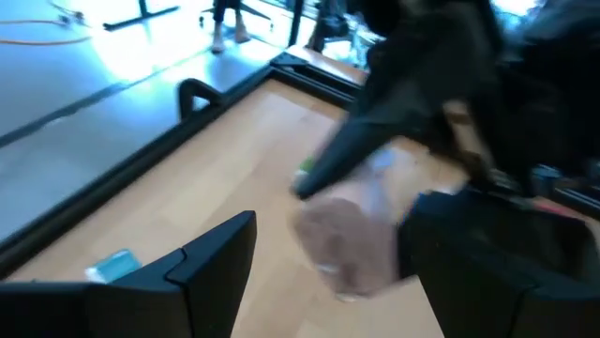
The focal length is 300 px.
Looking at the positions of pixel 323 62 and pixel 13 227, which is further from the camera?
pixel 13 227

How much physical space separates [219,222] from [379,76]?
264 mm

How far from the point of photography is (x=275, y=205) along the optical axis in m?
0.37

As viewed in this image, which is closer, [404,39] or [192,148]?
[404,39]

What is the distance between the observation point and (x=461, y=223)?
5.17 inches

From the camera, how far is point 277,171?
41.0 centimetres

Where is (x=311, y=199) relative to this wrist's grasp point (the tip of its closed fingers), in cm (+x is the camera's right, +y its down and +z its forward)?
(-0.7, -0.9, 0.5)

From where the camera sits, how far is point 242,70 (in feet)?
7.25

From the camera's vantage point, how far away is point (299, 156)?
1.444ft

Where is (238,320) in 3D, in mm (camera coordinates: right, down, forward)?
(-58, 133, 272)

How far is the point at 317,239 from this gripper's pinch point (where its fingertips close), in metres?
0.008

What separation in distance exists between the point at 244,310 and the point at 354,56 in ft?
7.38

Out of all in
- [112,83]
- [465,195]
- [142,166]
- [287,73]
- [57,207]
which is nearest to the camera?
[465,195]

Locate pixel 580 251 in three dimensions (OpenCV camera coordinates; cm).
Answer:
(11.7, 3.3, 12.7)

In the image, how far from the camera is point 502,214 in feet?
0.43

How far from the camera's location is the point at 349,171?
4.35 inches

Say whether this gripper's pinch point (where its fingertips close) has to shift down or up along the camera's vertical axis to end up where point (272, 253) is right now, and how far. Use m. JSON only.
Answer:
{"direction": "down", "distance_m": 0.068}

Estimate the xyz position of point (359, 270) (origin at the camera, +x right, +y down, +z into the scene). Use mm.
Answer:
(21, 36, 111)

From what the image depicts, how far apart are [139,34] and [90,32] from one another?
1.026 feet

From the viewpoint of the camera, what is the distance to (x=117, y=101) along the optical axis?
169.8 cm

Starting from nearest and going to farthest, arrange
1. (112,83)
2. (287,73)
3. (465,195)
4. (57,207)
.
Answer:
(465,195) → (57,207) → (287,73) → (112,83)

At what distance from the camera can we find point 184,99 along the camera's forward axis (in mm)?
463

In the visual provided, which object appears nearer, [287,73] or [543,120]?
[543,120]

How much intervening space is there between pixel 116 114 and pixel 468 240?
1901mm

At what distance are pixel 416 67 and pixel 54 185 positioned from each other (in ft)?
5.16

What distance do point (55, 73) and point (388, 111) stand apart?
228.8 cm

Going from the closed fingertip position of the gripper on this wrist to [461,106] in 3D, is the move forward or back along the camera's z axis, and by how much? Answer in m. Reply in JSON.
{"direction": "forward", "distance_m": 0.023}
